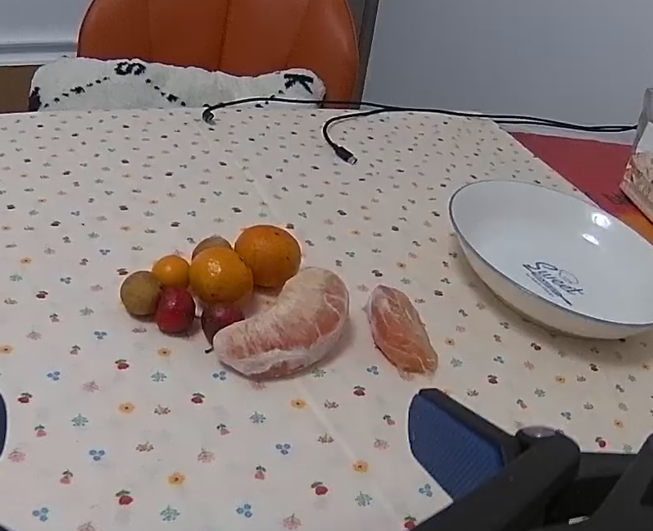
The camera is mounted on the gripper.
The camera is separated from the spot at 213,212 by 18 in.
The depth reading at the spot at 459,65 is 62 in.
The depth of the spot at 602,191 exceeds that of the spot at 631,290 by 9 in.
